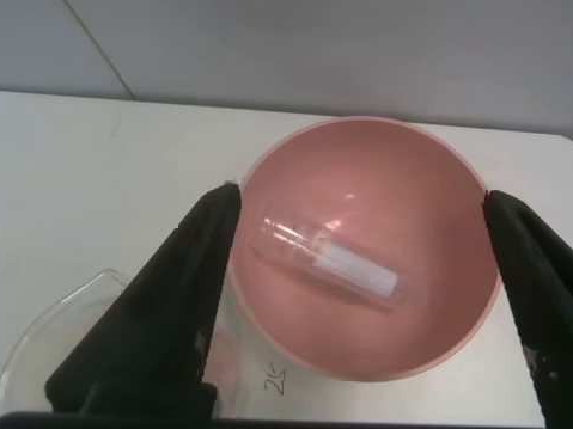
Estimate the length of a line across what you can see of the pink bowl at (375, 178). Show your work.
Physical size ≈ 15.0 cm
Opposite edges: (339, 118), (381, 380)
Apparent size = √((381 - 339)² + (380 - 118)²) = 265 px
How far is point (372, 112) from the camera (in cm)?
31.9
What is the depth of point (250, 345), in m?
0.255
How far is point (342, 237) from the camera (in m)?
0.265
